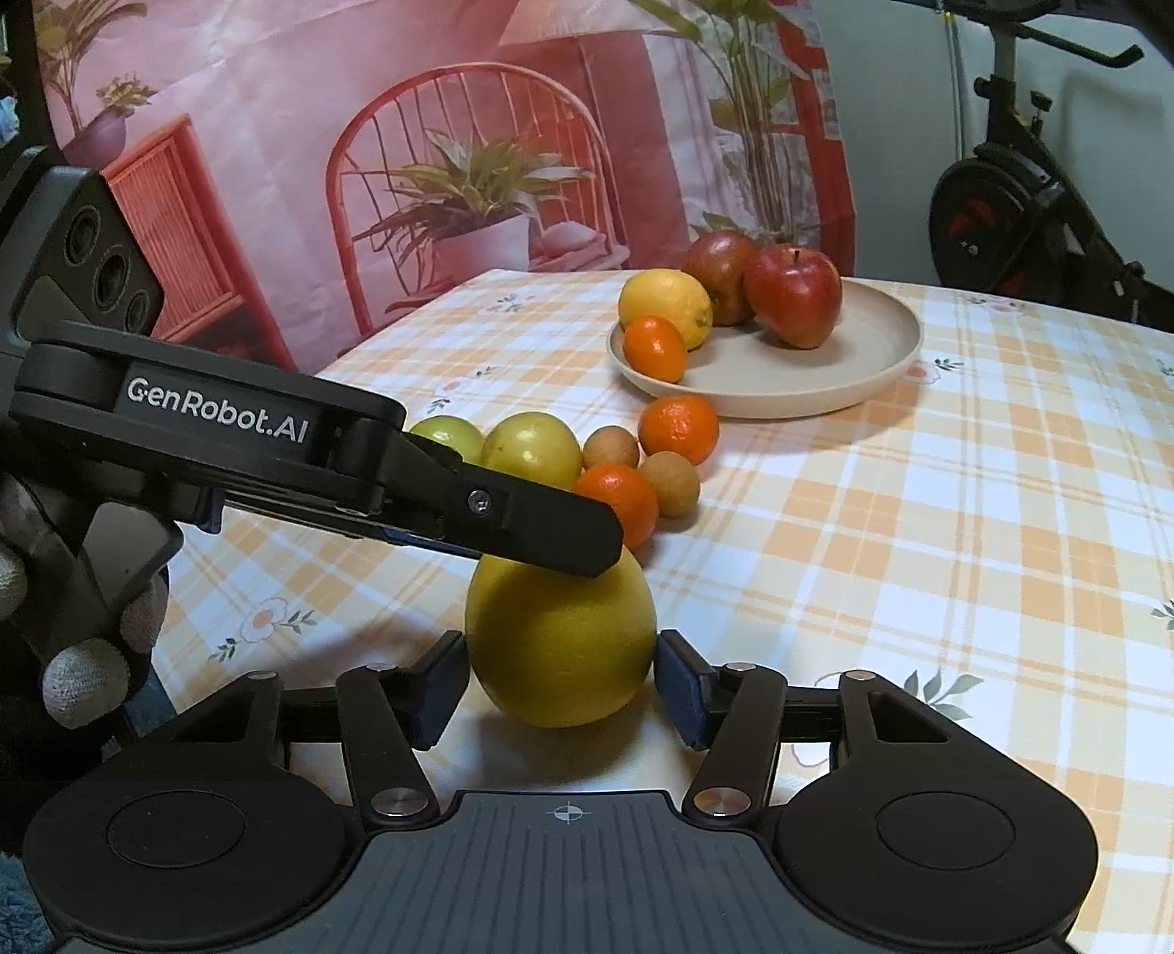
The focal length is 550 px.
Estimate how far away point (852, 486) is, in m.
0.212
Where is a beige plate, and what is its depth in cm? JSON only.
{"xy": [748, 376], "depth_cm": 29.4}
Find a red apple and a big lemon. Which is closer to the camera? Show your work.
Red apple: pixel (792, 282), depth ≈ 27.0 cm
Big lemon: pixel (560, 650), depth ≈ 12.0 cm
Depths: 12.0 < 27.0
Closer to the camera: big lemon
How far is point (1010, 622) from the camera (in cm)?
13.7
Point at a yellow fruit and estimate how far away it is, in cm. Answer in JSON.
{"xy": [666, 293], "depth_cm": 30.4}
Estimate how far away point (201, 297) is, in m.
0.590
